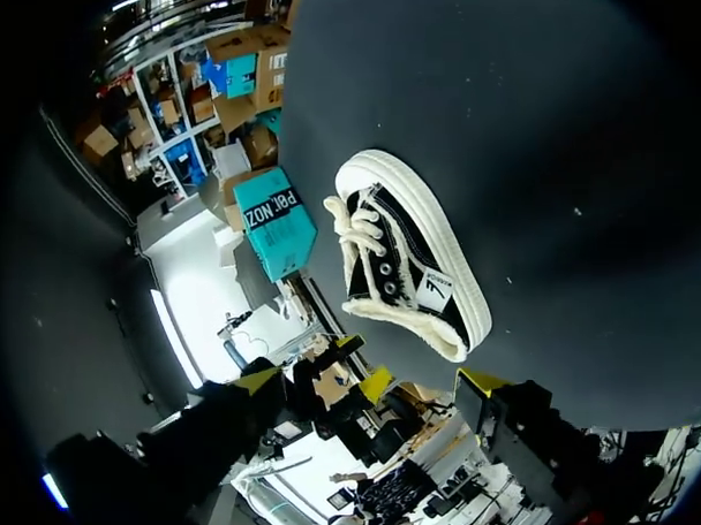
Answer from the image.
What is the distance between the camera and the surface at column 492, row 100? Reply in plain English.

It's about 12.5 centimeters away.

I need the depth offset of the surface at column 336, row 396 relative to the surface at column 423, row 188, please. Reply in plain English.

The surface at column 336, row 396 sits 148.9 centimeters further back.

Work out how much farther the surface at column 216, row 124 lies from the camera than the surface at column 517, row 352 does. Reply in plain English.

Roughly 203.4 centimeters.

